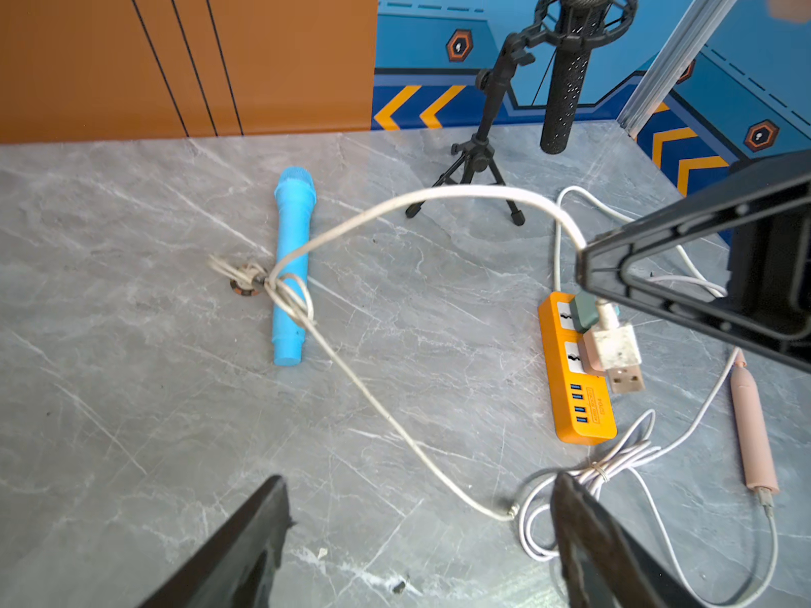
Measured along the approach axis, the fingertips are short of the orange power strip at pixel [579, 391] by 0.215 meters.
Relative to the jaws, the side-to-side position of the orange power strip at pixel [579, 391] is 0.165 meters to the right.
